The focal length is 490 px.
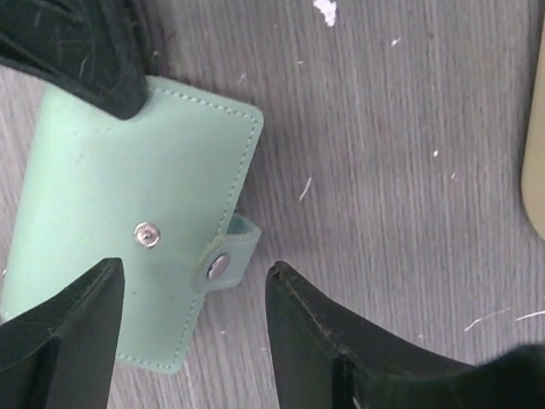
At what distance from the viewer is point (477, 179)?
0.203 metres

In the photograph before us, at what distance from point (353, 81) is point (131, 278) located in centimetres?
10.7

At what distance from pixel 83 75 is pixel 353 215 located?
11.4cm

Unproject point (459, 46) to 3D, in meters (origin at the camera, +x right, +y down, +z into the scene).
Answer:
(0.066, -0.057, 0.187)

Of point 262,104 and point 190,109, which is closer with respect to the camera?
point 190,109

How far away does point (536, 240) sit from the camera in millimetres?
213

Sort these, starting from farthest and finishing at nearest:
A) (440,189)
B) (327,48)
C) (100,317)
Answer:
1. (440,189)
2. (327,48)
3. (100,317)

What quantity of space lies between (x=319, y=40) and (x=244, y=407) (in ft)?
0.516

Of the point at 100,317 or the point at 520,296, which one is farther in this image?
the point at 520,296

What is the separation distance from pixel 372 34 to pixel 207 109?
0.223 ft

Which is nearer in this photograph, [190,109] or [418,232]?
[190,109]

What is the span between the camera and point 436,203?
20.3 centimetres

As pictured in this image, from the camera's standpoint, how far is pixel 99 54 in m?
0.134

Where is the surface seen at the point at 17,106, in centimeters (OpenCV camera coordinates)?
(-9.5, -3.7, 17.2)

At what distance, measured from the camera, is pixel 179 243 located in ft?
0.550

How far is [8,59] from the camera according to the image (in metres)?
0.128

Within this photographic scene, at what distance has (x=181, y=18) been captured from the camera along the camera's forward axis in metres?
0.172

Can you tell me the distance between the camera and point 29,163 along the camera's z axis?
16.5 centimetres

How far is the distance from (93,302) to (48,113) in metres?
0.082

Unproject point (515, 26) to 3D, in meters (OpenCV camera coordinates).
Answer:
(0.085, -0.063, 0.188)

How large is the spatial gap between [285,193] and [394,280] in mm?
60

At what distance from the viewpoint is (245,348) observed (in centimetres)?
21.1

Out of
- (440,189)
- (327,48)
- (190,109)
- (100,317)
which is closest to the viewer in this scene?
(100,317)
